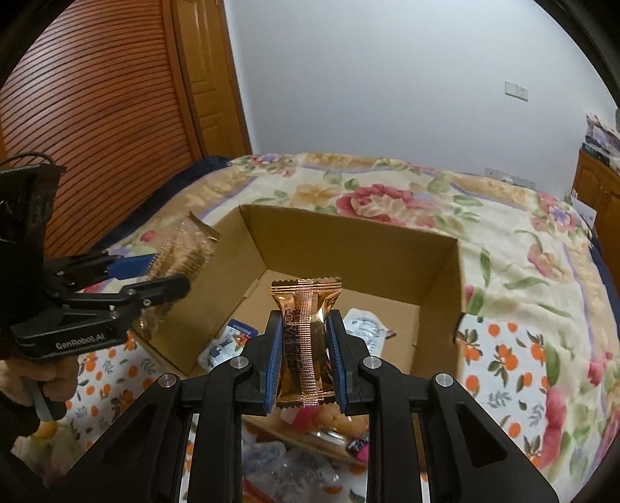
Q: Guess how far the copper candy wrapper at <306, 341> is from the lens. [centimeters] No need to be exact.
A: 11 cm
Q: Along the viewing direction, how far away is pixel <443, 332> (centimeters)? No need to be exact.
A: 19 cm
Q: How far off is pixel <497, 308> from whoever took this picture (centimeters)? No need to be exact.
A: 29 cm
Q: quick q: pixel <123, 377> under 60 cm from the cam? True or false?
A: True
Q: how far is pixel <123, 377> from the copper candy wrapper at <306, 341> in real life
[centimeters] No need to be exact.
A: 36 cm
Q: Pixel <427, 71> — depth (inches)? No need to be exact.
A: 38 in
